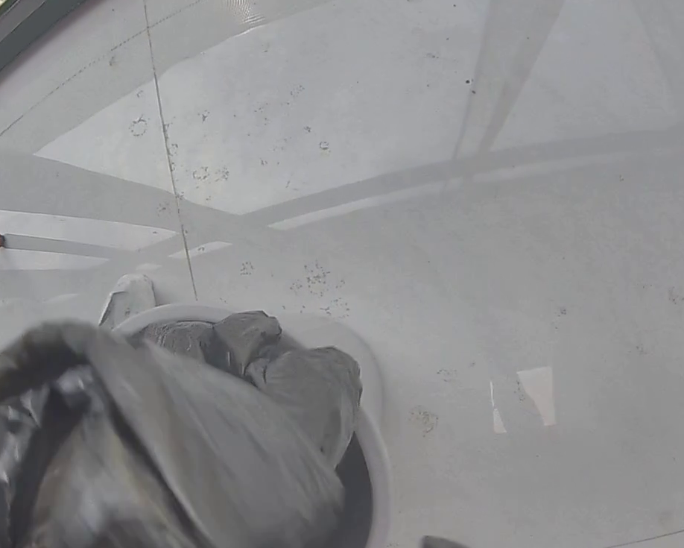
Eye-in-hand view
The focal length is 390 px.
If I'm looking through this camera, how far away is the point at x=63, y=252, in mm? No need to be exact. 500 millimeters
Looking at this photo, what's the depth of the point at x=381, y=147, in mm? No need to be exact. 423 millimeters
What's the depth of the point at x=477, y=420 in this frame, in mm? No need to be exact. 400 millimeters
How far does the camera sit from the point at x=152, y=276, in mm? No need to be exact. 472 millimeters
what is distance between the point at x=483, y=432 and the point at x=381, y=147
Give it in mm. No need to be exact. 327 millimeters
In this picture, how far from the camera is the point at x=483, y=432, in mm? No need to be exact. 397 millimeters
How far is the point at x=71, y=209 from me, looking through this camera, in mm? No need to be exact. 497 millimeters
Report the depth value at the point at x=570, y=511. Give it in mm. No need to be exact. 372 millimeters
